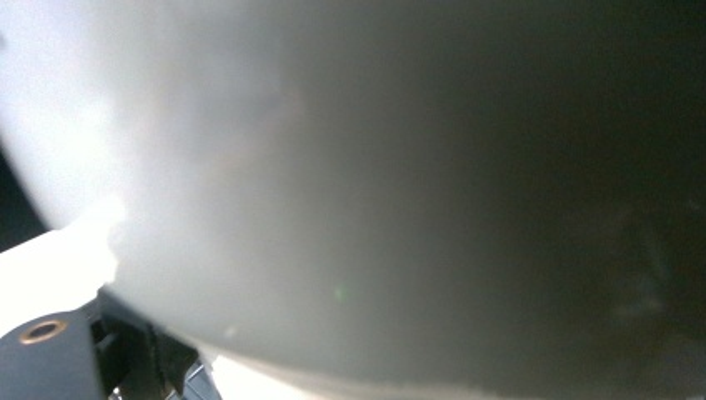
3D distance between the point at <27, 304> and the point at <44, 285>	0.024 meters.
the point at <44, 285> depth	0.370 meters.
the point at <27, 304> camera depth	0.349 meters.
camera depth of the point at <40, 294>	0.360 meters.
